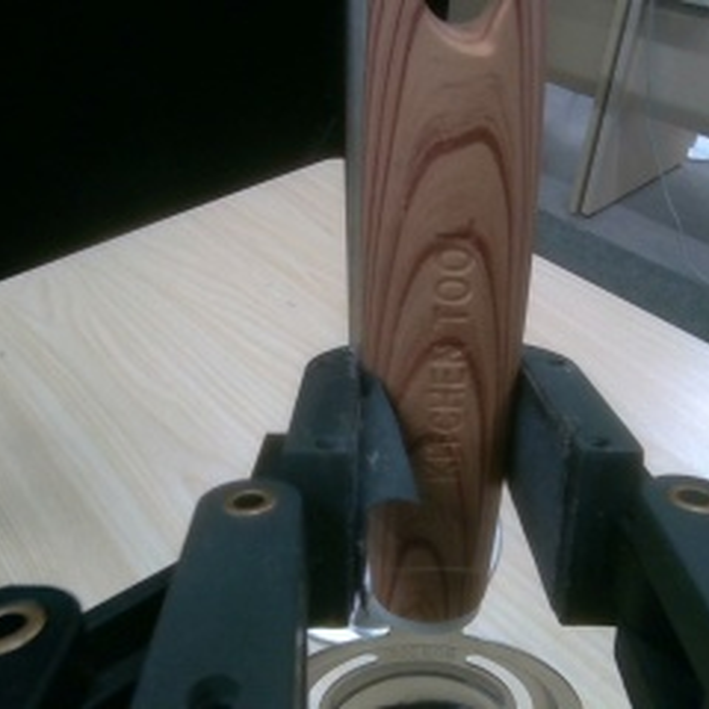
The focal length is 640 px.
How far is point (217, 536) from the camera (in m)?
0.064
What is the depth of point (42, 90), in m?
1.060
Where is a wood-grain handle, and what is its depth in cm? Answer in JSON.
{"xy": [453, 75], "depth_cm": 7.7}
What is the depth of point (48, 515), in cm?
36.5
